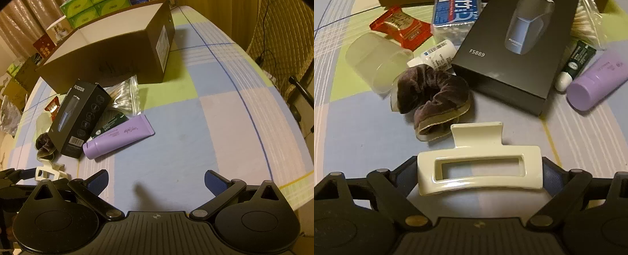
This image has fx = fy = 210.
Tell me the depth offset from the black shaver box seen at column 518, row 40 to the red packet seen at column 398, row 27. A rough figure will do.
=> 0.06 metres
From the red packet seen at column 398, row 27, how far is the spot at pixel column 585, row 158? A rough figure will do.
=> 0.23 metres
Tell which is farther away: the spot at pixel column 443, row 184 or the translucent case seen at column 375, row 60.
=> the translucent case seen at column 375, row 60
What distance separates the green tube seen at column 578, row 58 from the camera? A rough figure will do.
=> 0.19 metres
distance camera the spot at pixel column 365, row 108
A rough figure will do.
=> 0.20 metres
In this picture, how far from the camera is the blue pack seen at column 458, row 6? A rough figure will do.
=> 0.21 metres
how far away is the spot at pixel column 585, row 158 from the camera in this shot
A rough figure will do.
=> 0.16 metres
